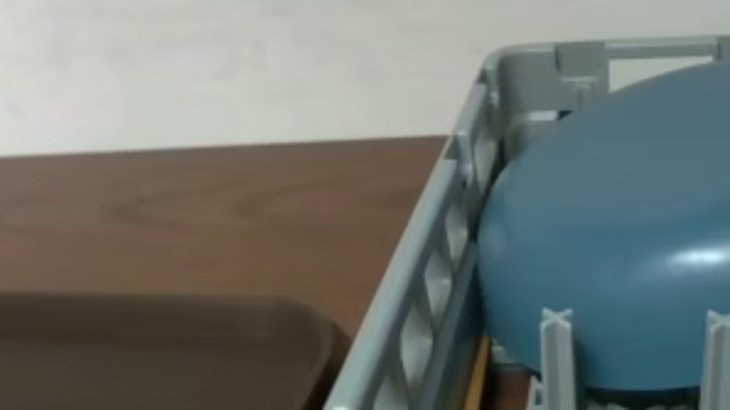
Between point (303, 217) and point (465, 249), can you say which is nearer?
point (465, 249)

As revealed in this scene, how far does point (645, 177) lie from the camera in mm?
292

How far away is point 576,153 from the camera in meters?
0.330

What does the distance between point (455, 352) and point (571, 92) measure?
0.222m

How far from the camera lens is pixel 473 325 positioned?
34.2 centimetres

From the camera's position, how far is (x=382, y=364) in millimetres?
243

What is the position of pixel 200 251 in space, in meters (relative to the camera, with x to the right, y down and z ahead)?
(-0.101, 0.030, 0.528)

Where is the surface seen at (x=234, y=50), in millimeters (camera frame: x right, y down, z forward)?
(-95, -117, 635)

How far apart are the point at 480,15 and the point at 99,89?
314 mm

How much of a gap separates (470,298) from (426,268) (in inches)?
2.37

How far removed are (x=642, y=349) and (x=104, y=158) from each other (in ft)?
1.766

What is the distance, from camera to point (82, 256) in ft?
1.798

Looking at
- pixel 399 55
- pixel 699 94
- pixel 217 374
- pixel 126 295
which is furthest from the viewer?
pixel 399 55

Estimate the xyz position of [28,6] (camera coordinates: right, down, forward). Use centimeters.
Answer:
(-25.0, -15.0, 66.1)

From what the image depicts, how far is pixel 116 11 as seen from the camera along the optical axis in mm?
644

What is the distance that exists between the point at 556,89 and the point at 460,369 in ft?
0.728

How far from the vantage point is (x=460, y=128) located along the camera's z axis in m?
0.383

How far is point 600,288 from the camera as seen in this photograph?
0.270 metres

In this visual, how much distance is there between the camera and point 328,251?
0.501m

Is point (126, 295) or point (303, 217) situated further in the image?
point (303, 217)

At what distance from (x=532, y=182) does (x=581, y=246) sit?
5.6 centimetres

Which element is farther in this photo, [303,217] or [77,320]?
[303,217]

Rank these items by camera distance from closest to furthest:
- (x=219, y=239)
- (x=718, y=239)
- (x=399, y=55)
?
(x=718, y=239)
(x=219, y=239)
(x=399, y=55)
